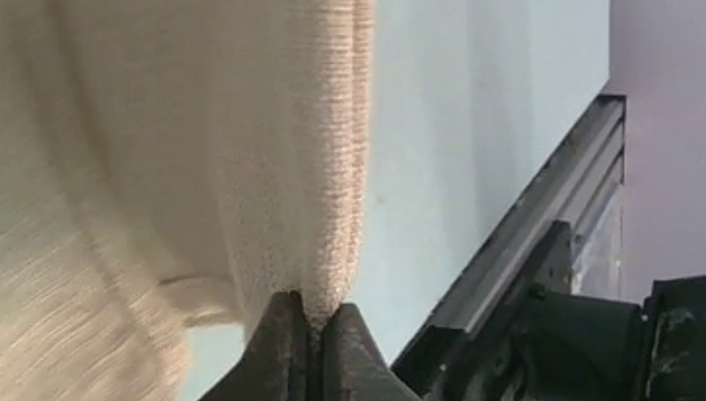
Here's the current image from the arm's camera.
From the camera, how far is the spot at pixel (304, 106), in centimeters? 12.6 centimeters
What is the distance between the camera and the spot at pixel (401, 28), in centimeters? 32.1 centimeters
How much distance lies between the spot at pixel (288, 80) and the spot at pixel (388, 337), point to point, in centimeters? 22.5 centimeters
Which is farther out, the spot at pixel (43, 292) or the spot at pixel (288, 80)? the spot at pixel (43, 292)
